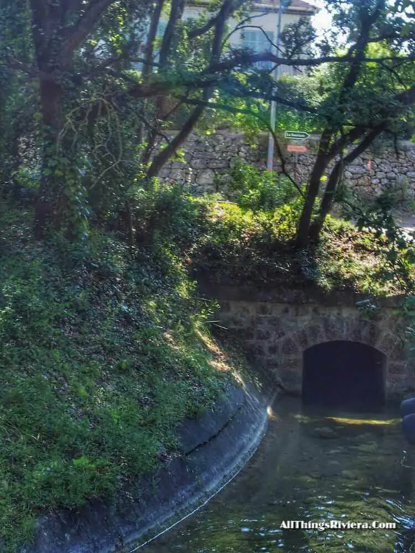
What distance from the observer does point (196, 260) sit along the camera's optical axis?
530 inches

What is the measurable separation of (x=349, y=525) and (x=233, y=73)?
19.3 ft

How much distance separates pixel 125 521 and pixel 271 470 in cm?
318

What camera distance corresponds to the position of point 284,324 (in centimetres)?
1355

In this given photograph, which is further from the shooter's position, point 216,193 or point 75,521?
point 216,193

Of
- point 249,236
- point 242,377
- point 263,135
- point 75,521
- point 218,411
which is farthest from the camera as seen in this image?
point 263,135

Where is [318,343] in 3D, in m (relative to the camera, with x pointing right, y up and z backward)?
(2.10, -1.27, -13.52)

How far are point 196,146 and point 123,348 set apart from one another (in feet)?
45.9

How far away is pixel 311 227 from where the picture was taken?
13930 millimetres

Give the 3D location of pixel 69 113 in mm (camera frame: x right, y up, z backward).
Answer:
(-1746, 2069, -9086)

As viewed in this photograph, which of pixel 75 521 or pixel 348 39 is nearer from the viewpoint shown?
pixel 75 521

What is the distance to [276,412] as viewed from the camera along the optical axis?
39.4 ft

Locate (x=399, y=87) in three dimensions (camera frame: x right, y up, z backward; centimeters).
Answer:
(295, 290, -1097)

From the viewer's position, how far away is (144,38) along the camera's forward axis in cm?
1318

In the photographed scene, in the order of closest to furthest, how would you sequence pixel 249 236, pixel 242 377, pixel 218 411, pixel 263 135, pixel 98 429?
pixel 98 429 < pixel 218 411 < pixel 242 377 < pixel 249 236 < pixel 263 135

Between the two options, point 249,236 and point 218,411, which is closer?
point 218,411

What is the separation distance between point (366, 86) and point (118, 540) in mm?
6900

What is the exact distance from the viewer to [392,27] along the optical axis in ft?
30.9

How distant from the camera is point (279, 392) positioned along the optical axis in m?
13.4

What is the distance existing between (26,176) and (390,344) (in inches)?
285

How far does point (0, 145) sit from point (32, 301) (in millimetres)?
3132

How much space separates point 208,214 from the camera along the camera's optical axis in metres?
14.4

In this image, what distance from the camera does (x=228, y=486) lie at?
796cm
